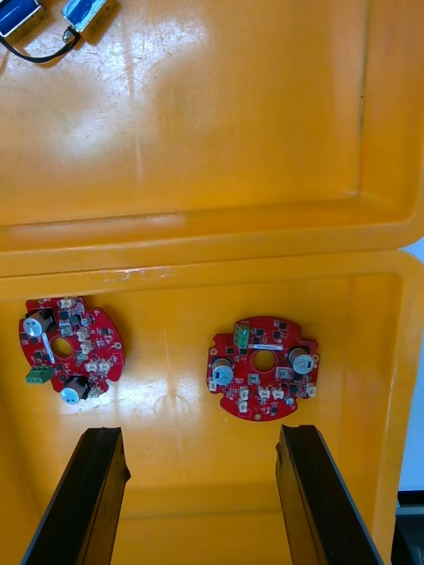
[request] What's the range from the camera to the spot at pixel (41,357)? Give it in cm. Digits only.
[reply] 28.6
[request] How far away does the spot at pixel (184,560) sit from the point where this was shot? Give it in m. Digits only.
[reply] 0.327
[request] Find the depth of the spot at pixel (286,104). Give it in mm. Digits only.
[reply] 228
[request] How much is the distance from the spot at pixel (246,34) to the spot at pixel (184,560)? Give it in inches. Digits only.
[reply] 17.3
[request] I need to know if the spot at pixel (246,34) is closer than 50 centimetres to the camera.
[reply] Yep.
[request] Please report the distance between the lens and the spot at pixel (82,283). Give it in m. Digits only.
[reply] 0.201
